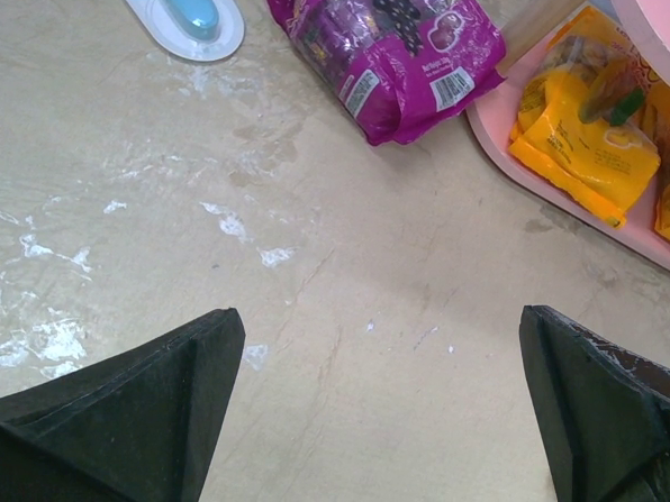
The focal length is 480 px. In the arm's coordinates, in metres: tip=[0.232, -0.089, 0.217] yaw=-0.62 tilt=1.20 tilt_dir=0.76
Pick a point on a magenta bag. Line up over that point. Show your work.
Magenta bag: pixel (388, 27)
Going straight down, the gripper lands at: (260, 362)
Gap right in the image ≈ 0.055 m
Gap up in the image ≈ 0.236 m
Image right, in the arm's axes = (cos(yaw), sin(yaw)) = (cos(-0.62), sin(-0.62)) = (0.814, -0.581)
Image up, in the arm's axes = (-sin(yaw), cos(yaw)) = (0.581, 0.814)
Move = gap right × image right + gap up × image up = 0.055 × (0.814, -0.581) + 0.236 × (0.581, 0.814) = (0.182, 0.160) m
Goal = tip + move = (0.232, -0.089) + (0.182, 0.160) = (0.414, 0.071) m
Distance to move = √(0.182² + 0.160²) = 0.242 m
Lined up to begin with (within 0.02 m)? 0.242 ≥ 0.02, so no
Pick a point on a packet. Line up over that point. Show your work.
Packet: pixel (580, 143)
Going straight down, the gripper lands at: (260, 362)
Gap right in the image ≈ 0.237 m
Gap up in the image ≈ 0.185 m
Image right, in the arm's axes = (cos(yaw), sin(yaw)) = (cos(-0.62), sin(-0.62)) = (0.814, -0.581)
Image up, in the arm's axes = (-sin(yaw), cos(yaw)) = (0.581, 0.814)
Move = gap right × image right + gap up × image up = 0.237 × (0.814, -0.581) + 0.185 × (0.581, 0.814) = (0.300, 0.013) m
Goal = tip + move = (0.232, -0.089) + (0.300, 0.013) = (0.532, -0.076) m
Distance to move = √(0.300² + 0.013²) = 0.300 m
Lined up to begin with (within 0.02 m)? 0.300 ≥ 0.02, so no
